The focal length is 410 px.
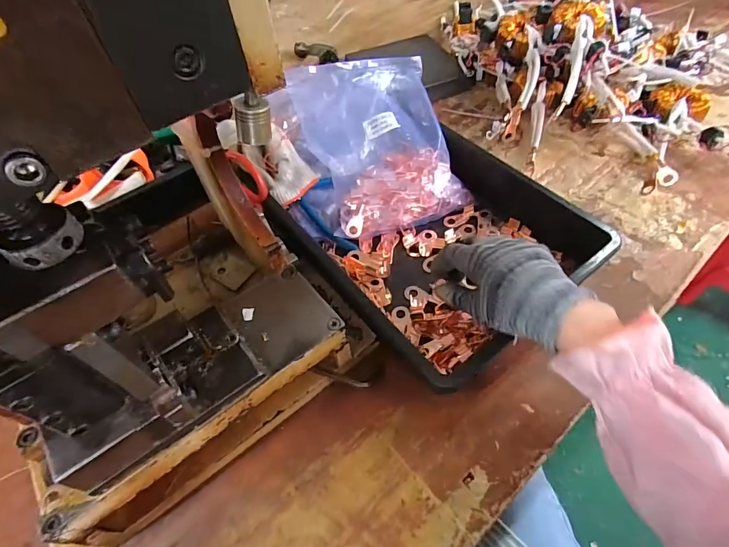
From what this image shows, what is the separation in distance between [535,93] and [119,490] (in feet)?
2.208

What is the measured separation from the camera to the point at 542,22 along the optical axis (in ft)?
1.952

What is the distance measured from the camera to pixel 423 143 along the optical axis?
19.97 inches

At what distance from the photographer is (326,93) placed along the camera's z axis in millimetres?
520

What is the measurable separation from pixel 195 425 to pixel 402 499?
0.177 m

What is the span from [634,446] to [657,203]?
360 millimetres

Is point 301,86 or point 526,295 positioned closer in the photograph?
point 526,295

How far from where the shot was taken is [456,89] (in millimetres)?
665

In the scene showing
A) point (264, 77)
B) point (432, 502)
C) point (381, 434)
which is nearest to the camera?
point (264, 77)

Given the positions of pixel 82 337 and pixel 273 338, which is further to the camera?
pixel 273 338

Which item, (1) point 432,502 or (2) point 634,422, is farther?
(1) point 432,502

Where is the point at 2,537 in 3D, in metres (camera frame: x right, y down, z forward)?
(-0.300, 0.219, 0.340)

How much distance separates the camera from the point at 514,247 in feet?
1.094

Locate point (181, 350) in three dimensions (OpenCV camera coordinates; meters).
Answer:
(-0.138, 0.058, 0.308)

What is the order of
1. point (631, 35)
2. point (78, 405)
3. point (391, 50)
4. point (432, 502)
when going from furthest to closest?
point (391, 50)
point (631, 35)
point (432, 502)
point (78, 405)

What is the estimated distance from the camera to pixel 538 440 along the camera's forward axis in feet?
1.202

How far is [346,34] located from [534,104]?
432mm

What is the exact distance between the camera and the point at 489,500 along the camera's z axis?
1.099 feet

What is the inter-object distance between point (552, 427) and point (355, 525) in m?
0.192

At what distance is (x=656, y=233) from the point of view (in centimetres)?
48.2

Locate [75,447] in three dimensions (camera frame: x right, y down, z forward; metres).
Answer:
(-0.182, 0.110, 0.259)

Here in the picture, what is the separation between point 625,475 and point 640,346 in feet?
0.348

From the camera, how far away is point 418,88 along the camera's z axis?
21.17 inches
